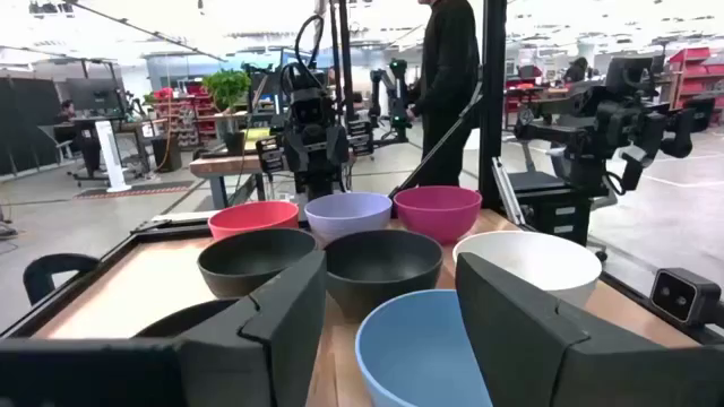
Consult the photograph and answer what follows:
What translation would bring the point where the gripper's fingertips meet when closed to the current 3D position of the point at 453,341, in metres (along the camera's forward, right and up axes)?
(0.228, 0.072, -0.106)

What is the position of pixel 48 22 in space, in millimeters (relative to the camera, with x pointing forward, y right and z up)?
(4698, -4090, 2391)

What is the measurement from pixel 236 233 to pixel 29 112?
21.160ft

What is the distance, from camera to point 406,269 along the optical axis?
1.598 ft

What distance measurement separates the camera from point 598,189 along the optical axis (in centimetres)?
84.5

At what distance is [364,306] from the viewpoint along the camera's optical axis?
39.0cm

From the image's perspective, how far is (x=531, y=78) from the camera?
4.640m

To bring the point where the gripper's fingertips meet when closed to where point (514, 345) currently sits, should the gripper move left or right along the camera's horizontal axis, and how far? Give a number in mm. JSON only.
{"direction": "right", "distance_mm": 19}

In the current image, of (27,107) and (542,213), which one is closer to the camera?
(542,213)

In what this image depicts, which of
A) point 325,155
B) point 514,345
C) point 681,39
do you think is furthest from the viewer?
point 681,39

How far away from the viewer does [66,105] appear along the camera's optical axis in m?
5.185

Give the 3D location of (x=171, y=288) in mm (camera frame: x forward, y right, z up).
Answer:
(543, -288, -122)

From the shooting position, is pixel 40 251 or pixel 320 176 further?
pixel 40 251

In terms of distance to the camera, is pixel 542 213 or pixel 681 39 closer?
pixel 542 213

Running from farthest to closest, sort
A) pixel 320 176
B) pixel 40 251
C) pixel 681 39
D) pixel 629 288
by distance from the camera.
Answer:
pixel 681 39, pixel 40 251, pixel 320 176, pixel 629 288

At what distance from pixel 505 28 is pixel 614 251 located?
2489 millimetres

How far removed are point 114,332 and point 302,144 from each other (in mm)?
372

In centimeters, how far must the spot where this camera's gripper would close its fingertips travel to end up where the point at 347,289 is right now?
28.4

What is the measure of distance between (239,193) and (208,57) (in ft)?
12.190

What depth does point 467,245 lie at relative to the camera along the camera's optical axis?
0.457 m

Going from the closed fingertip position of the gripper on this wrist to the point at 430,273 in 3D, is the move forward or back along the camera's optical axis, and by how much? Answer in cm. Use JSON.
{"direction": "forward", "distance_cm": 27.8}

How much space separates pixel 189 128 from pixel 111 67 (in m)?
1.225

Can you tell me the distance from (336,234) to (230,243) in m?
0.157

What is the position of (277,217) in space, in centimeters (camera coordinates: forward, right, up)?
(68.6, -16.2, -2.0)

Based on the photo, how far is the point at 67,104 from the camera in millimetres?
5161

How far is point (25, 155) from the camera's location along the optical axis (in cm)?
510.6

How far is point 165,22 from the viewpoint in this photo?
15.477 ft
